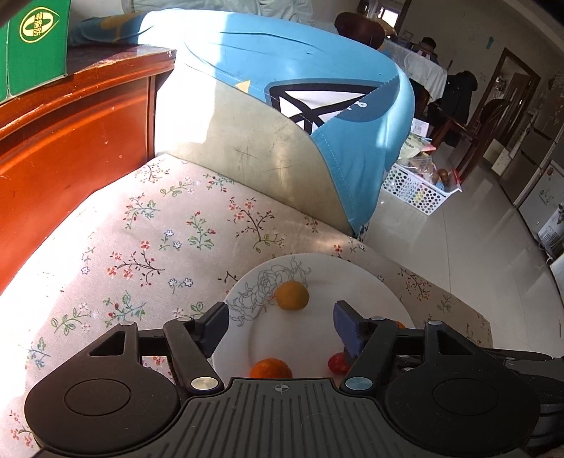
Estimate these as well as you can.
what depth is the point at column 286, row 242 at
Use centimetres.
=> Around 29 centimetres
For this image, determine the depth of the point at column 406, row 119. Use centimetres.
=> Around 23 centimetres
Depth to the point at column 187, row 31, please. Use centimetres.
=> Around 23 centimetres
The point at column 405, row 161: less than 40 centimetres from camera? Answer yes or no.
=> No
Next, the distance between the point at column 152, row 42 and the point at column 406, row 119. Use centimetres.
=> Around 34 centimetres
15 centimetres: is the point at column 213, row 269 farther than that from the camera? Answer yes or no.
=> Yes
